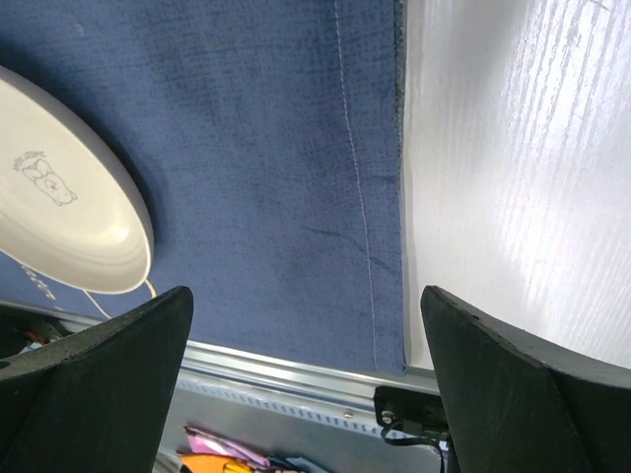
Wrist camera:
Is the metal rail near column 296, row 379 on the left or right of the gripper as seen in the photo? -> left
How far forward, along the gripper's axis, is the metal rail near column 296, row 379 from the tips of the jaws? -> 6.4 cm
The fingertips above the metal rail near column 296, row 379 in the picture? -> yes
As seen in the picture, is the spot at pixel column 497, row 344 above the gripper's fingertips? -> no
